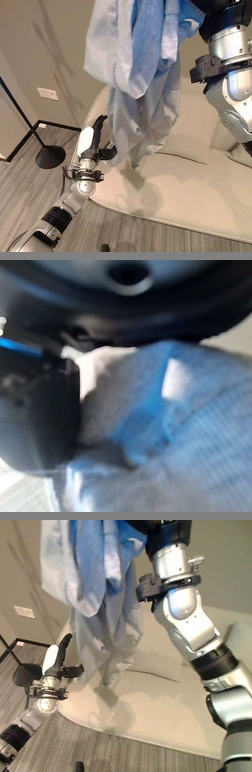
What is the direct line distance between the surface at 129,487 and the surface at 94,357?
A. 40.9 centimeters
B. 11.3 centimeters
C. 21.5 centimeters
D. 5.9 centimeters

D. 5.9 centimeters

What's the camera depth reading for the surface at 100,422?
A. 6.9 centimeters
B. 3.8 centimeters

A. 6.9 centimeters

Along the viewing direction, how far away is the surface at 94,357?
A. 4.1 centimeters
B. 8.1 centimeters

B. 8.1 centimeters

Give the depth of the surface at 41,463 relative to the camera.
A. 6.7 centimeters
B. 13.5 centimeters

A. 6.7 centimeters

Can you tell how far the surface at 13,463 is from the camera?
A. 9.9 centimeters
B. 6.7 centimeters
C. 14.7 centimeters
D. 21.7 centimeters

B. 6.7 centimeters

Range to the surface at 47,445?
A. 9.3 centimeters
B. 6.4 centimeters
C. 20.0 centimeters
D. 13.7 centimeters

B. 6.4 centimeters

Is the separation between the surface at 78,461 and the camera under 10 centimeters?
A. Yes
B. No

A. Yes

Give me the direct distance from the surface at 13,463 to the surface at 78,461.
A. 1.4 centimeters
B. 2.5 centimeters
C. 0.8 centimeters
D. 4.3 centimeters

B. 2.5 centimeters

